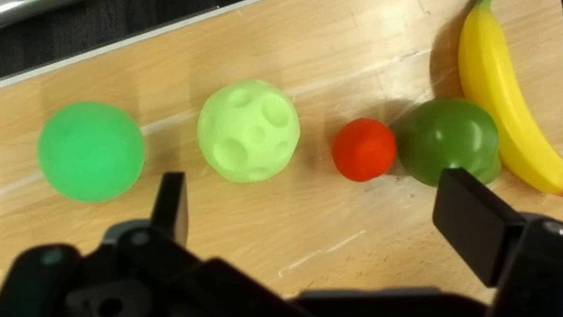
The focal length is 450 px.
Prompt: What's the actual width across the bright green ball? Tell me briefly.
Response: 0.058 meters wide.

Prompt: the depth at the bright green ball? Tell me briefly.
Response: About 0.244 meters.

